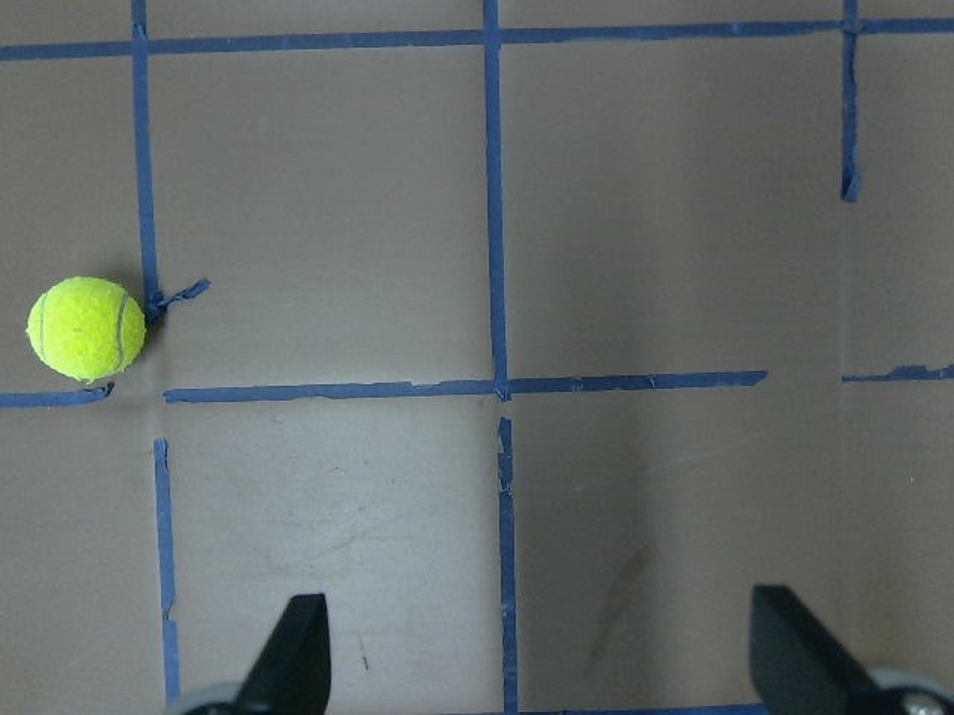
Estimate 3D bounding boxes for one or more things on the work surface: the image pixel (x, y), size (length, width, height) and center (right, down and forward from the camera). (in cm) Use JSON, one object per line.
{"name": "yellow tennis ball", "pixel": [88, 329], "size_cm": [6.1, 6.0, 6.0], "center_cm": [-24.4, -2.0, 45.1]}

